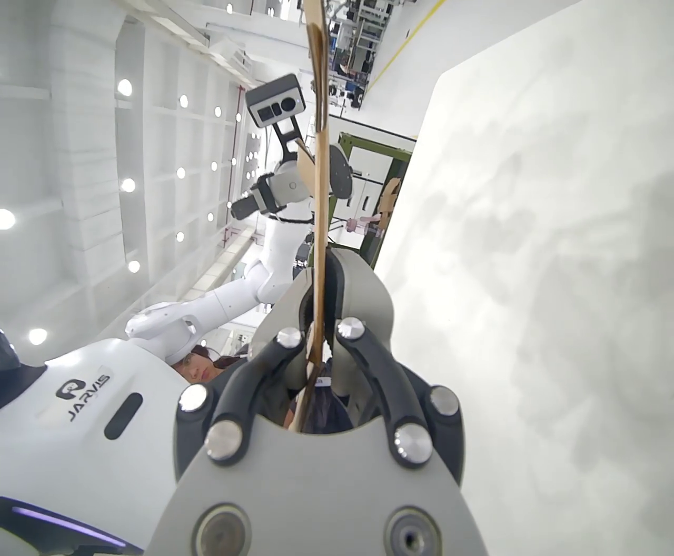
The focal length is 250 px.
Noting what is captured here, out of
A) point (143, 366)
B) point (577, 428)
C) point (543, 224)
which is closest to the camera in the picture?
point (577, 428)

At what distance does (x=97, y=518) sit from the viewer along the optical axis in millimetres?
266

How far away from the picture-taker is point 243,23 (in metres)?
4.513

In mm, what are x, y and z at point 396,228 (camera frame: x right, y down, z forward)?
(192, -100, 673)

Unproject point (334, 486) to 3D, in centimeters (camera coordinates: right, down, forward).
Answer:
(0.2, 4.7, 5.0)

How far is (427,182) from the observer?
53.0 cm

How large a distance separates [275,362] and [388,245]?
2.167 feet

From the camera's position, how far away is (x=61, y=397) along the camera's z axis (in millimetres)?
306

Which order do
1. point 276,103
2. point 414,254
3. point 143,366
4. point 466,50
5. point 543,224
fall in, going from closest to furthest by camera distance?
point 543,224 < point 276,103 < point 143,366 < point 414,254 < point 466,50

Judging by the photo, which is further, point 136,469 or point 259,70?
point 259,70

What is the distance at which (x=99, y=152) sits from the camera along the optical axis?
371.9 cm

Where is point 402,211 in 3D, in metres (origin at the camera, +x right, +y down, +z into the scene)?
(0.204, -0.141, 0.657)

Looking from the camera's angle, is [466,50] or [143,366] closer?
[143,366]

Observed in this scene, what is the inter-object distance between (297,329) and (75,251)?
17.706 feet

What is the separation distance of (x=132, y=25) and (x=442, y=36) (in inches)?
185.83

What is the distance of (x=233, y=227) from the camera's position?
23.718 feet

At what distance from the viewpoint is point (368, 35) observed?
419.6 centimetres

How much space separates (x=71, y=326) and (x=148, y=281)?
1.544 m

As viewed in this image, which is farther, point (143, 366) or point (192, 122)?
point (192, 122)

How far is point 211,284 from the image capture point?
6.254m

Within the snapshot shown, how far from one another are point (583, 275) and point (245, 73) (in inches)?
286.89

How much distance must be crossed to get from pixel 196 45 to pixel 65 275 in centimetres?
474.8

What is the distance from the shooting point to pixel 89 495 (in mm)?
267
